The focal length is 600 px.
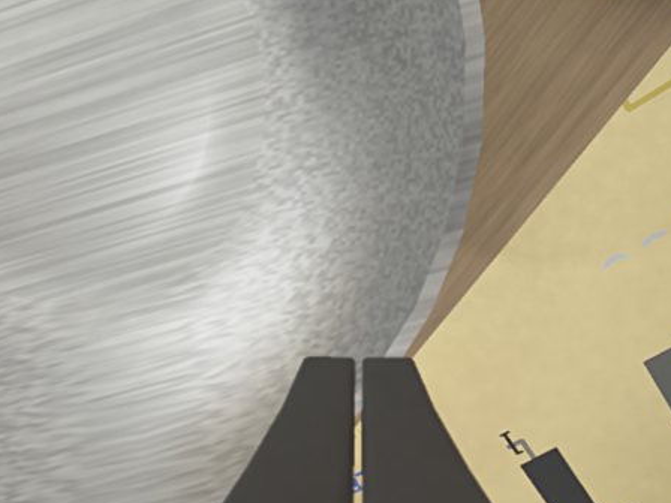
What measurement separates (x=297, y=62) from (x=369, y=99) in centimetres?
1.9

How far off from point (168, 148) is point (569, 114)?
0.09 m

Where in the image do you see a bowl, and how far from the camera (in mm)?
[150,172], 136 mm

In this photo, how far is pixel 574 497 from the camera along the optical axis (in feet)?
0.54

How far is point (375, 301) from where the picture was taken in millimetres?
116

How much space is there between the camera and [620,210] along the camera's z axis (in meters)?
0.14

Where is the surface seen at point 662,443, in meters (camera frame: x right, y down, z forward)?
(0.086, 0.051, 0.157)

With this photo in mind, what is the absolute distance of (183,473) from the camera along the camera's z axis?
0.428 feet

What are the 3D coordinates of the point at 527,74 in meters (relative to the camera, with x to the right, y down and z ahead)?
(0.042, -0.039, 0.127)

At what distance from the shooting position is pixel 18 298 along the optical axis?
0.15 m

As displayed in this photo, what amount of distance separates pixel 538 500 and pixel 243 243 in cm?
10.8

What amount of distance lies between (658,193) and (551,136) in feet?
0.10

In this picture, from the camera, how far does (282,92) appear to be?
0.13m

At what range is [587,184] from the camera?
5.32 inches

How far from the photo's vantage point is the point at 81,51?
0.13m
